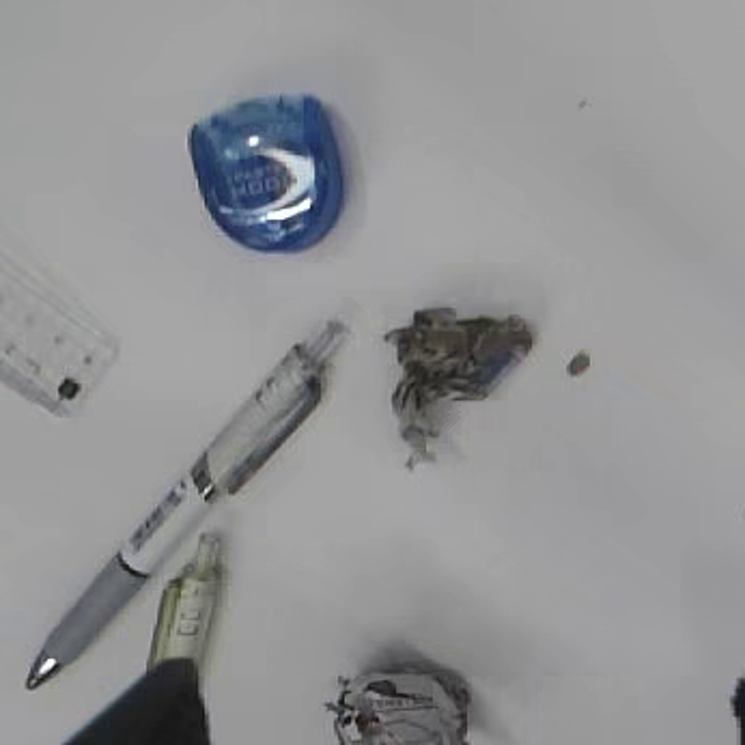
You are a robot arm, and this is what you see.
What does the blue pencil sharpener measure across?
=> Approx. 1.5 inches.
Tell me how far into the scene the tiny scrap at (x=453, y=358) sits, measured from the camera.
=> Approx. 11.0 inches.
